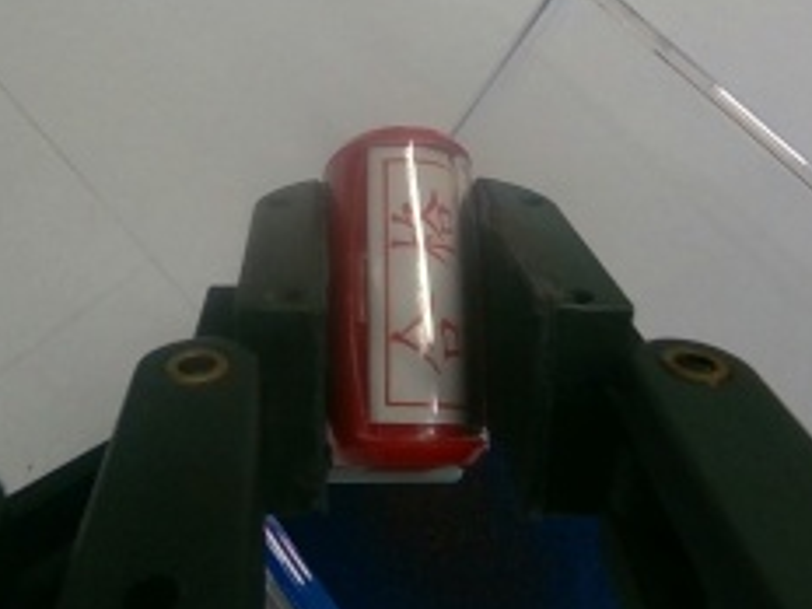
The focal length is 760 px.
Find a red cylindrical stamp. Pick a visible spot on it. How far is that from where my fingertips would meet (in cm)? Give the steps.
Where the fingertips would meet: at (391, 246), depth ~ 11.2 cm
Red cylindrical stamp: at (400, 404), depth ~ 9.0 cm
Ahead = object depth - fingertip depth = 9.0 - 11.2 = -2.2 cm
Right of the fingertips ~ -0.1 cm
Down from the fingertips ~ 1.7 cm
Total distance = sqrt(ahead**2 + right**2 + down**2) = sqrt((-2.2)**2 + (-0.1)**2 + 1.7**2) = 2.8 cm
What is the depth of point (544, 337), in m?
0.075
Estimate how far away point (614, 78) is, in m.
0.268
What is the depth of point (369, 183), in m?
0.104
